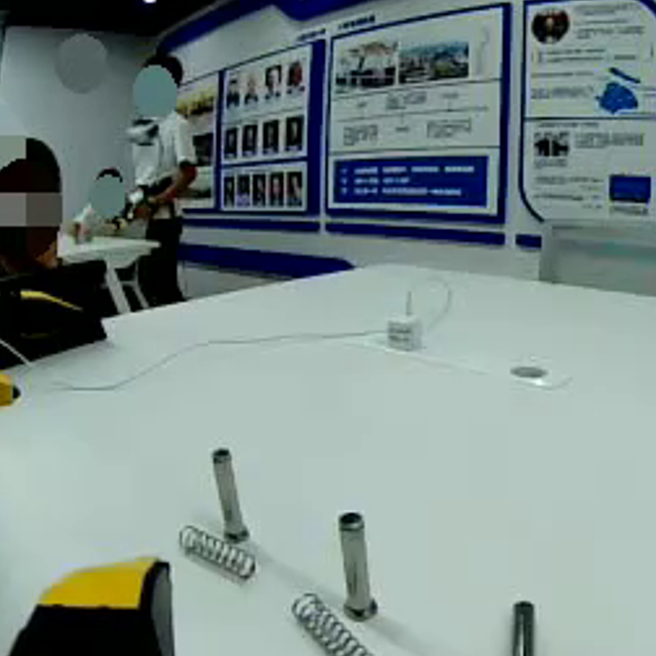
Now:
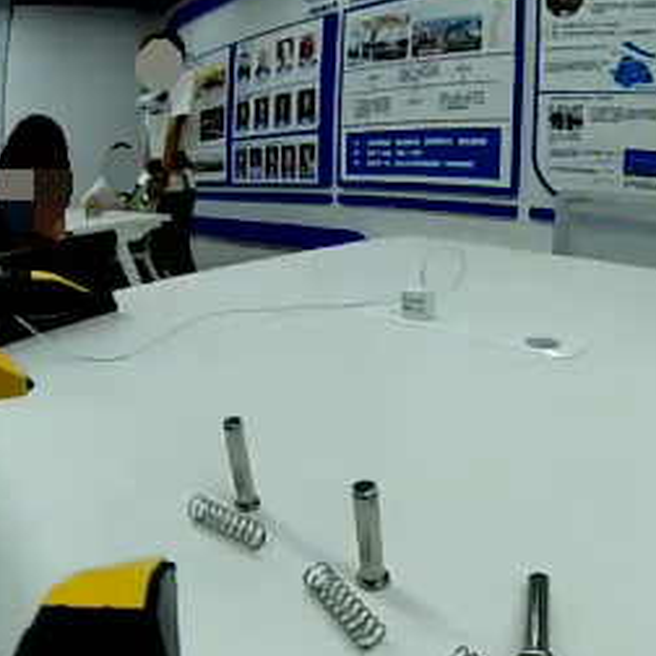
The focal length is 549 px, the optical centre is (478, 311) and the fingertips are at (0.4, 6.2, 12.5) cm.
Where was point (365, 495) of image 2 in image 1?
[352, 527]
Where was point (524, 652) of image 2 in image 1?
out of view
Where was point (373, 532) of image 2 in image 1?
[360, 563]
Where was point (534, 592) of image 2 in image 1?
[519, 620]
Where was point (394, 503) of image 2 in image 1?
[381, 534]
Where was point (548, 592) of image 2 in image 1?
[533, 621]
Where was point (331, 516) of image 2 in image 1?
[319, 548]
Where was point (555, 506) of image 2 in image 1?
[539, 532]
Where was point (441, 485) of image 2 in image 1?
[427, 512]
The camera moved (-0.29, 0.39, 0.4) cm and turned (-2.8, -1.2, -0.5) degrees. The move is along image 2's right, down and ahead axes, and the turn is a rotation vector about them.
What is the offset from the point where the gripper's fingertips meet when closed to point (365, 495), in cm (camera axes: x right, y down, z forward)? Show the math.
Match in image 1: (352, 527)
Lens distortion: too large to triangulate
Depth: about 22.7 cm
Right of the camera: about -4.9 cm
Down from the camera: about 8.1 cm
Offset = (right, down, depth) - fingertips = (-4.9, 8.1, 22.7) - (0.4, 6.2, 12.5) = (-5.3, 1.9, 10.2) cm
If I closed now, would that point be between the fingertips? no
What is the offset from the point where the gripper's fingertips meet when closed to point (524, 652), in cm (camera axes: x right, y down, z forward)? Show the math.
Match in image 1: out of view, so can't triangulate
Depth: about 19.0 cm
Right of the camera: about 1.9 cm
Down from the camera: about 13.7 cm
Offset = (right, down, depth) - fingertips = (1.9, 13.7, 19.0) - (0.4, 6.2, 12.5) = (1.5, 7.5, 6.5) cm
If I closed now, would that point be between the fingertips? no
